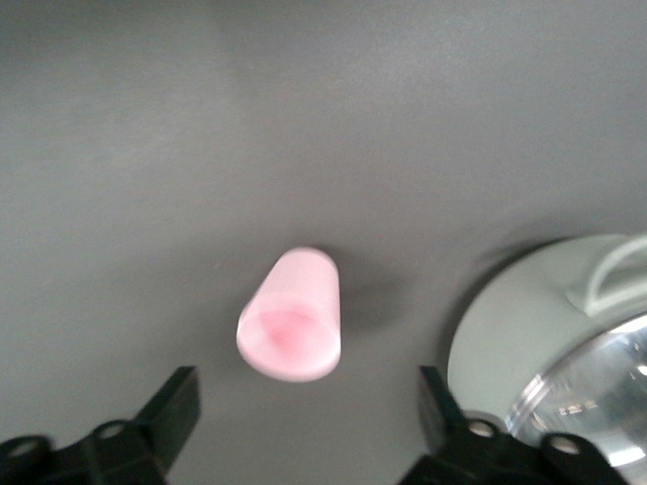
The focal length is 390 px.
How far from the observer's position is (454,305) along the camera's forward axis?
361 mm

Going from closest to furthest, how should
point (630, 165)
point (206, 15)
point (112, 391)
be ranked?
point (206, 15)
point (630, 165)
point (112, 391)

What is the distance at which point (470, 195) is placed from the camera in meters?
0.331

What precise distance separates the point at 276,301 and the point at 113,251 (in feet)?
0.705

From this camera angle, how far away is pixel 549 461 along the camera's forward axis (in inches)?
3.64

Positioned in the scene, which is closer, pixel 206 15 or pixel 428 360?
pixel 206 15

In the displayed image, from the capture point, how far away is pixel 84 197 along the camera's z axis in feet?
1.109

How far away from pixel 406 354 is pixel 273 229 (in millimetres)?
175

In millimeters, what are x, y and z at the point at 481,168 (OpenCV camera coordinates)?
(129, -63, 324)

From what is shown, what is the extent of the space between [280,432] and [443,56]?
38.5 centimetres

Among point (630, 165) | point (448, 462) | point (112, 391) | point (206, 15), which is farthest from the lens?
point (112, 391)

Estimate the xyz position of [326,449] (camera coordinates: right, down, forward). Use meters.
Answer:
(0.000, 0.218, 0.412)

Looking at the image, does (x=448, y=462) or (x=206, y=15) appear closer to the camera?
(x=448, y=462)

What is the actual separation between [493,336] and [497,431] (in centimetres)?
20.1

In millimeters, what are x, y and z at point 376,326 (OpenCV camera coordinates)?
(47, 78, 369)

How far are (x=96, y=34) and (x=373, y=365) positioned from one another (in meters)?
0.368

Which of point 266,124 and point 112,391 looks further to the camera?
point 112,391

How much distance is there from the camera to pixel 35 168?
0.331 meters

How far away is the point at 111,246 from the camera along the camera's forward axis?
350 millimetres

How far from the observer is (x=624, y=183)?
0.325 metres

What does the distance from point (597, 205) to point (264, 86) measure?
296 mm

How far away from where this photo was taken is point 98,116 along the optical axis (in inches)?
12.51

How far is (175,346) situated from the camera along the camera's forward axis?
37.9cm
